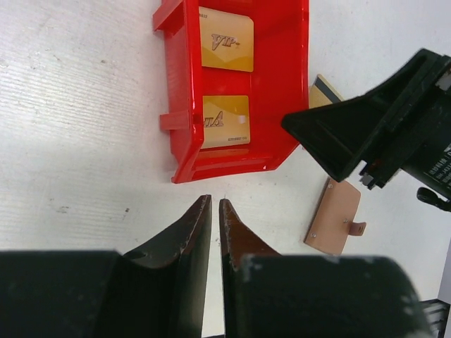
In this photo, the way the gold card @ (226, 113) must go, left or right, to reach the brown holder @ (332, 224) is right.
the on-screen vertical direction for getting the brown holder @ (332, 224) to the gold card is up
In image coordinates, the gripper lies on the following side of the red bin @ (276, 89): left.
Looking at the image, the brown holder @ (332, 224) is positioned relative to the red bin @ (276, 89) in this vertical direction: down.
